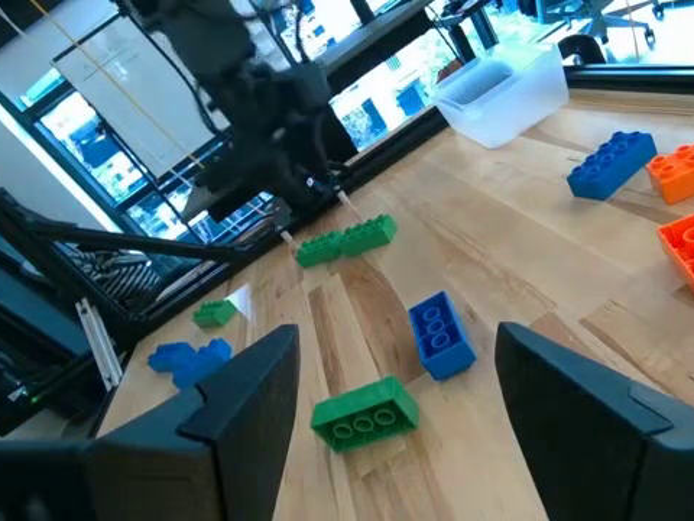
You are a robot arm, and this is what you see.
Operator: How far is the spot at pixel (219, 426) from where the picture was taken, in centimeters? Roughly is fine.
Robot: 6
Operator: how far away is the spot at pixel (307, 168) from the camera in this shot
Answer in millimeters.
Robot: 555
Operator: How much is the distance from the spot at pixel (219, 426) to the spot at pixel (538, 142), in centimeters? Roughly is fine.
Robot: 53
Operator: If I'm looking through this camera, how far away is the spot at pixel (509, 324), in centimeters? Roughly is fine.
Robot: 10
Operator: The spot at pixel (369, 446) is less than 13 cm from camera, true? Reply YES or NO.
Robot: NO
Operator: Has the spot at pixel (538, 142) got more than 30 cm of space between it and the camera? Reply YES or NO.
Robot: YES
